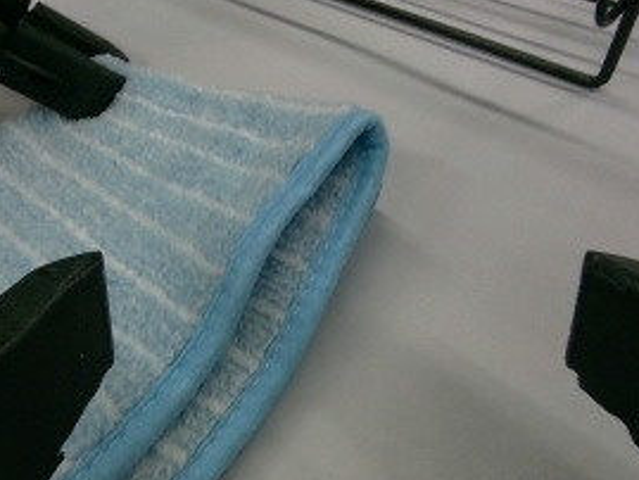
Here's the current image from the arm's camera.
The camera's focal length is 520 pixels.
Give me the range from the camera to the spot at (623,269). 8.2 cm.
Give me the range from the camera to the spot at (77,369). 7.6 cm.
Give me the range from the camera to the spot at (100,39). 20.1 cm.
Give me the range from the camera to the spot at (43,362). 6.8 cm.
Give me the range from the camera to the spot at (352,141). 14.2 cm.
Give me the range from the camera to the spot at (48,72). 17.6 cm.
